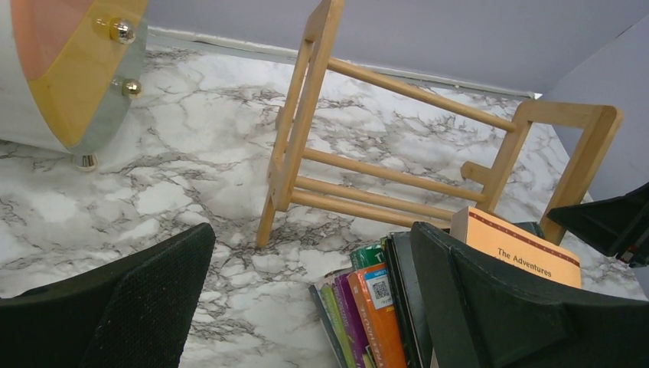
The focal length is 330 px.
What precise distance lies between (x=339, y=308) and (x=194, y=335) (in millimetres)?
155

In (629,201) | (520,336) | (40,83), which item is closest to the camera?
(520,336)

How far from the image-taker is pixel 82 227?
34.5 centimetres

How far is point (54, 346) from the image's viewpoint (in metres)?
0.06

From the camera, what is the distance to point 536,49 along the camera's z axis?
0.71 m

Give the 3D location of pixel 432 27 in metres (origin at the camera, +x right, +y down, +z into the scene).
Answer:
(0.192, -0.294, 0.606)

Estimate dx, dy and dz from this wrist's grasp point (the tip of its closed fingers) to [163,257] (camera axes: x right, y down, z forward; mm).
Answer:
(-43, 3, -48)

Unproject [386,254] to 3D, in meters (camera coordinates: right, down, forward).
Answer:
(0.047, 0.053, 0.268)

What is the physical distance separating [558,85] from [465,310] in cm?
96.3

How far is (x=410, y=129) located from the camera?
0.60m

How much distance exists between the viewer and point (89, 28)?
26.9 centimetres

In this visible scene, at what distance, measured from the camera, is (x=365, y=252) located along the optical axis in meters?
0.30

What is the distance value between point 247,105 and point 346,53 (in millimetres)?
241

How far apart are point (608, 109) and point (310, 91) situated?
1.134ft

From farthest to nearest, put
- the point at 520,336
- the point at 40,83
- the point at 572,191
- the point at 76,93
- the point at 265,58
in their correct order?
the point at 265,58
the point at 572,191
the point at 76,93
the point at 40,83
the point at 520,336

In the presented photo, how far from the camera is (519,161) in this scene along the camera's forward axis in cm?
68.1

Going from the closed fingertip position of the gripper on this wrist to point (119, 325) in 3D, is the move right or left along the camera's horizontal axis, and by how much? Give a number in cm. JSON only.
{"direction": "left", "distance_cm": 4.3}

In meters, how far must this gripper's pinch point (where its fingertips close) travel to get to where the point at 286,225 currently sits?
0.29

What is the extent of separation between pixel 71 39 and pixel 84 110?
6.2 centimetres

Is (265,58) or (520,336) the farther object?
(265,58)

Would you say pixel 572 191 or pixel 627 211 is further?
pixel 572 191

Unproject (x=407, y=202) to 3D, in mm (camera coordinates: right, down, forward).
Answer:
(113, 21, 468)

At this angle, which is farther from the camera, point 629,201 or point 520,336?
point 629,201

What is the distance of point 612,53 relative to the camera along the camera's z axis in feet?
2.38

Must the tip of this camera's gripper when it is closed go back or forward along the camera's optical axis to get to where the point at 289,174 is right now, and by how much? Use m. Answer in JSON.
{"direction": "forward", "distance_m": 0.162}

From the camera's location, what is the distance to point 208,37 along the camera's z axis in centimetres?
52.9

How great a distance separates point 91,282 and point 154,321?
0.02 m
